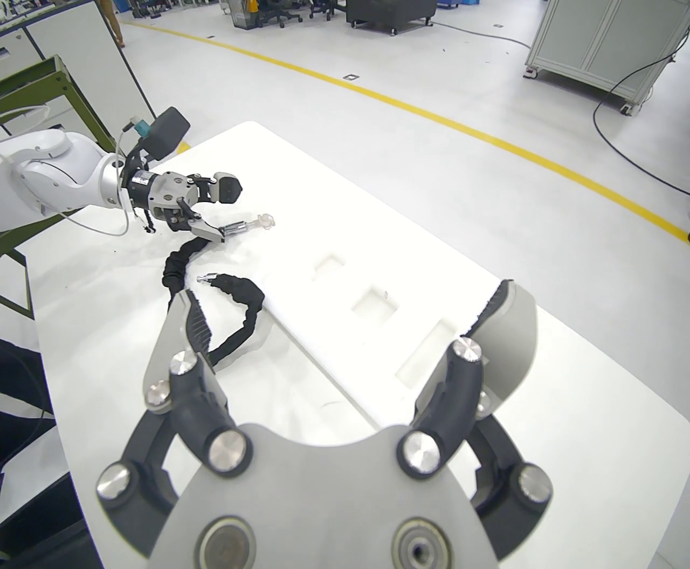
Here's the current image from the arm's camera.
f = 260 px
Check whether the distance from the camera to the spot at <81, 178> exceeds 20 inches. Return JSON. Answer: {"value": false}
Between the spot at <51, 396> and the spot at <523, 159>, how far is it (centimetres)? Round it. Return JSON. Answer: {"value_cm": 209}
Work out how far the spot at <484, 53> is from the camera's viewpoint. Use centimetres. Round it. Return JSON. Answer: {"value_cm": 245}
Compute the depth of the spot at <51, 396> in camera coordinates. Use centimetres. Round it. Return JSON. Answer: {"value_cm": 35}
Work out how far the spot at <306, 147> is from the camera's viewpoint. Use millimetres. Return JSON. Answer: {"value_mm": 1709}
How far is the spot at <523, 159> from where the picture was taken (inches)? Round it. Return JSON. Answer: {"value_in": 57}
